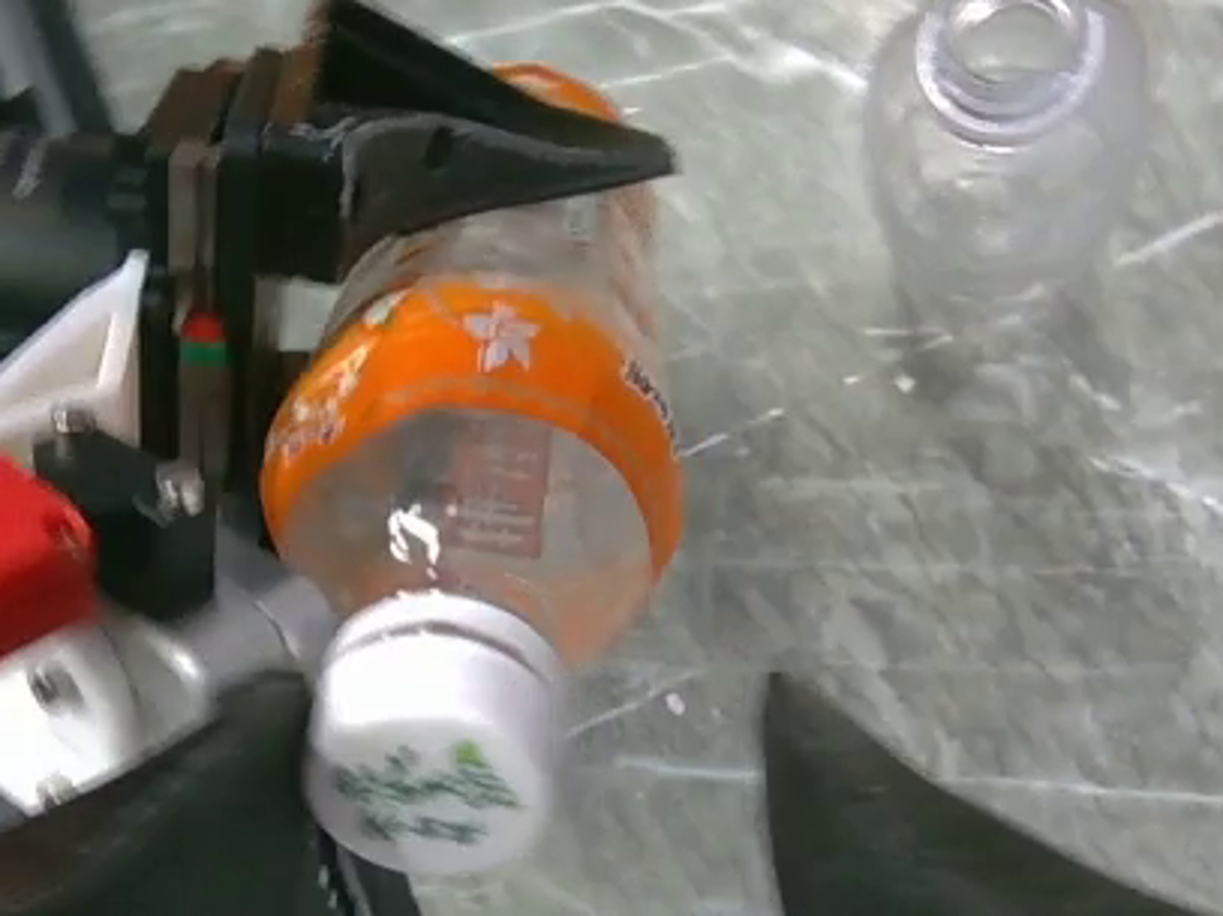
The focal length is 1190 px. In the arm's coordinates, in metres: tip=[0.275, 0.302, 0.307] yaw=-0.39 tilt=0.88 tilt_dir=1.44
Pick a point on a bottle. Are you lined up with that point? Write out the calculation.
Bottle: at (470, 476)
Spot straight below the gripper: (532, 704)
Error right in the picture ~ -0.010 m
Error up in the picture ~ 0.029 m
Picture right, in the arm's axes = (cos(yaw), sin(yaw)) = (cos(-0.39), sin(-0.39)) = (0.925, -0.380)
Picture up, in the arm's axes = (-sin(yaw), cos(yaw)) = (0.380, 0.925)
Move = error right * picture right + error up * picture up = -0.010 * (0.925, -0.380) + 0.029 * (0.380, 0.925) = (0.002, 0.031) m
Goal = tip + move = (0.275, 0.302) + (0.002, 0.031) = (0.277, 0.333) m
Distance to move = sqrt(0.002**2 + 0.031**2) = 0.031 m
Lined up (within 0.02 m)? 0.031 >= 0.02, so no
